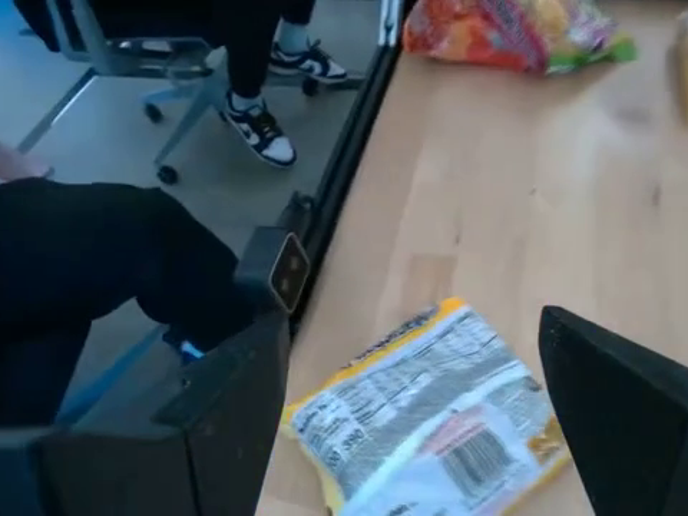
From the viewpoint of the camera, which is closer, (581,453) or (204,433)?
(204,433)

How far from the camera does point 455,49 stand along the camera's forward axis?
1.440 feet

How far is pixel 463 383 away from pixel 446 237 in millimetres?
127

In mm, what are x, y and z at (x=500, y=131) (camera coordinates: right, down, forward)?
(136, -110, 395)

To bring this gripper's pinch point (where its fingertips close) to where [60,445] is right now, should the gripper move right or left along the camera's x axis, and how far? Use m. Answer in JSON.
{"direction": "left", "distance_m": 0.038}

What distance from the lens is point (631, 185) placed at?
34.1cm

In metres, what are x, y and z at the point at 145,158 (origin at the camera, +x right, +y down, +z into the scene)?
(-0.654, -0.329, 1.566)

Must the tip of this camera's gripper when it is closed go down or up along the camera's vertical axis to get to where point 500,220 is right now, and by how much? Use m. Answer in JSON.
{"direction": "up", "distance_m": 0.047}

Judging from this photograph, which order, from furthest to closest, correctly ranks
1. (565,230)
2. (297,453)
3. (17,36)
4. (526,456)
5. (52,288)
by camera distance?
(17,36) → (52,288) → (565,230) → (297,453) → (526,456)

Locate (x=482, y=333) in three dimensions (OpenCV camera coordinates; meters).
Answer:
(0.082, 0.045, 0.273)

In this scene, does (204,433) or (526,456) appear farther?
(526,456)

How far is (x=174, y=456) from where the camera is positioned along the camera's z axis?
54 mm

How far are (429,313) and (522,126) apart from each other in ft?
0.67

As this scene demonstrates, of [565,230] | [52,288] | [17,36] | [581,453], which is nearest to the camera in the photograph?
[581,453]

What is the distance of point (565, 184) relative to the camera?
1.155 ft

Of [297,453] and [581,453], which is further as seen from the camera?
[297,453]

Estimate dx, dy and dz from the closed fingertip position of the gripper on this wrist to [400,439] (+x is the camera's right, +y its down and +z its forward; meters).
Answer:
(0.012, 0.073, 0.124)

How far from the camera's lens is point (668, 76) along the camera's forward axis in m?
0.40

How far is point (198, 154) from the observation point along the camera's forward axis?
149.0cm

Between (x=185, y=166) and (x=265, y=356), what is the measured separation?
1.50 meters

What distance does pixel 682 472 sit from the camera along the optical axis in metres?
0.06

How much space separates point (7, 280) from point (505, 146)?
45.2 cm

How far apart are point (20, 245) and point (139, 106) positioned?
4.862 feet

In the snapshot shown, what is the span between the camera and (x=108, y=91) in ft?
6.03

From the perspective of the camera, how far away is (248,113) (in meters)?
1.25

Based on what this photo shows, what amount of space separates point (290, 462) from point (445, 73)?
0.37 m

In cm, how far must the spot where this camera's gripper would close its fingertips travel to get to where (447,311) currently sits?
19.1
